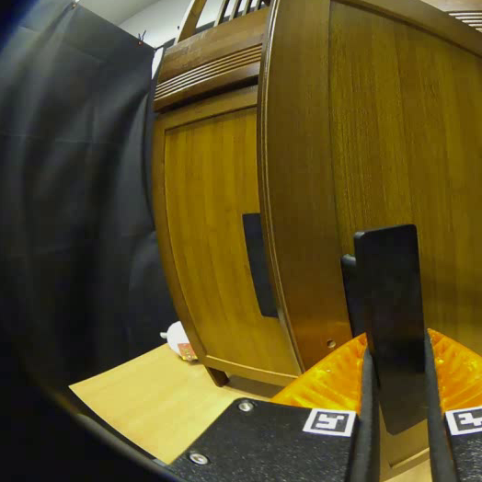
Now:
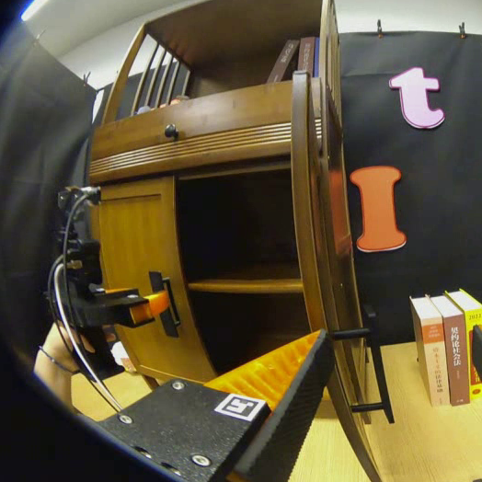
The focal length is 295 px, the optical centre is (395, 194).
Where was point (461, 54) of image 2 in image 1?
out of view
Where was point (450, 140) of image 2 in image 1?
out of view
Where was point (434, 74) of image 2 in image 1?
out of view
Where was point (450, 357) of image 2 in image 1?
out of view
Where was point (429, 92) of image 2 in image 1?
out of view
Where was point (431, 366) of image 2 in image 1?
out of view
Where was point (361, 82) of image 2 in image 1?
hidden
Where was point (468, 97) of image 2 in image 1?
out of view
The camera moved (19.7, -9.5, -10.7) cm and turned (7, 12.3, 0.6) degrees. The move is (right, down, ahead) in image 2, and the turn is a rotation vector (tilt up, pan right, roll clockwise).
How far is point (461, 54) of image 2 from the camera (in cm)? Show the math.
In image 1: out of view, so can't triangulate
Depth by eye: about 120.5 cm
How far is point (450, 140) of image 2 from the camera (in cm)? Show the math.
In image 1: out of view, so can't triangulate
Depth by eye: about 108.8 cm
